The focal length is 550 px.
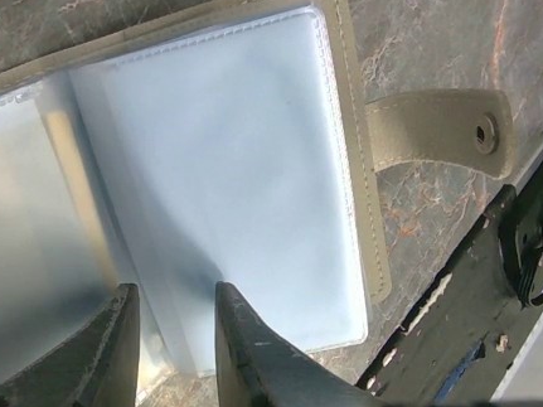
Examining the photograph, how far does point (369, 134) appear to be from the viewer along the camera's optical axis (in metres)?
0.168

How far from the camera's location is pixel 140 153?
0.129 metres

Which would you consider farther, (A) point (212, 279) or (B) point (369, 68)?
(B) point (369, 68)

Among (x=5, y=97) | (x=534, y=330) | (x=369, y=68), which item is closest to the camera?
(x=5, y=97)

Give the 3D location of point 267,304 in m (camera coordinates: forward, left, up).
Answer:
(0.149, 0.002, -0.027)

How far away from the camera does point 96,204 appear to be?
0.443 feet

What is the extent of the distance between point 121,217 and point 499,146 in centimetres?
9.6

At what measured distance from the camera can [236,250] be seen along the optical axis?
0.464 ft

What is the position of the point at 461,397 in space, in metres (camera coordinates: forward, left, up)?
(0.331, -0.108, -0.113)

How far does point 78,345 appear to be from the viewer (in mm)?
93

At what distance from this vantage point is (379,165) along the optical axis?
0.175 meters

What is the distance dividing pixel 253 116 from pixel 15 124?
0.054 metres

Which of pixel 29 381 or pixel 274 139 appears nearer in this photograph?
pixel 29 381

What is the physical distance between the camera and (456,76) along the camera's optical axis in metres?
0.279

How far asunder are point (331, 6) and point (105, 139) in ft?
0.217

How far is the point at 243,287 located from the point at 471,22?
0.659 ft

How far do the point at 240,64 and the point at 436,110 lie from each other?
0.061m

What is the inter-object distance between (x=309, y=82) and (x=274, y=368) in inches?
2.55

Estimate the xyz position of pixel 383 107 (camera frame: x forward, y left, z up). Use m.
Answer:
(0.167, -0.031, 0.028)

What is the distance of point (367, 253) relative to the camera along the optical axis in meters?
0.170

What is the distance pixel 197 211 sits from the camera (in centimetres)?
13.6

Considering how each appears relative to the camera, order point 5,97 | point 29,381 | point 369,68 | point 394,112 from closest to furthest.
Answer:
point 29,381
point 5,97
point 394,112
point 369,68

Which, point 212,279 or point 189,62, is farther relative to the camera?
point 212,279
